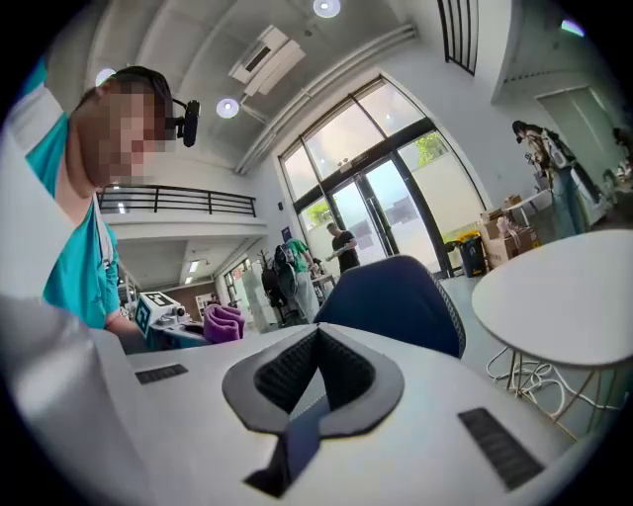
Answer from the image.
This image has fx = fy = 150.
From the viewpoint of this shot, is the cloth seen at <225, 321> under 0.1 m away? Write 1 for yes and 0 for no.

0

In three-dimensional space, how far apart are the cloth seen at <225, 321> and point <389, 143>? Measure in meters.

3.41 m

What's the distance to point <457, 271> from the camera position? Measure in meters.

1.93 m

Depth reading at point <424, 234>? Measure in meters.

2.25 m

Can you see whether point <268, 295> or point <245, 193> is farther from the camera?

point <245, 193>

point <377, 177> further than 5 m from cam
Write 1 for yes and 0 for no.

0

